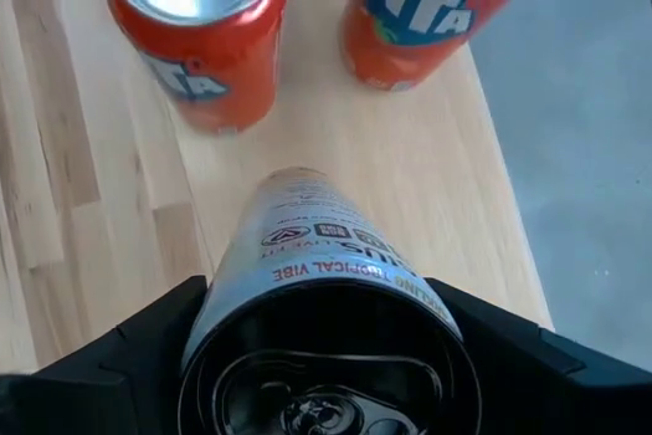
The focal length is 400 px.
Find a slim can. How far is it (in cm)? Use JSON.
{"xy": [324, 364], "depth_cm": 7.0}
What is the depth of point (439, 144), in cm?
25.2
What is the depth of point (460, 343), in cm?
7.1
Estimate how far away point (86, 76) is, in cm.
38.4
